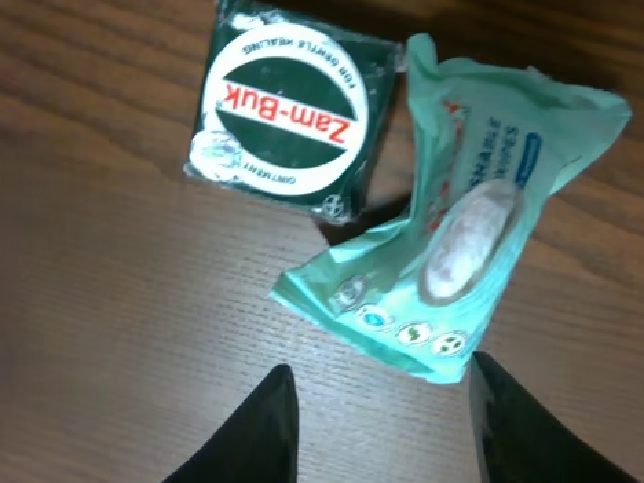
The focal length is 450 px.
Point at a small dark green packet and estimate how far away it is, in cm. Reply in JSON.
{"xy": [297, 83], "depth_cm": 14.4}
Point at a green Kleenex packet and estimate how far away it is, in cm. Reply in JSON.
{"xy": [402, 289], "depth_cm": 14.3}
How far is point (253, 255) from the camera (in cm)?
18.8
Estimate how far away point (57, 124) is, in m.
0.181
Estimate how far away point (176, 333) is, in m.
0.201
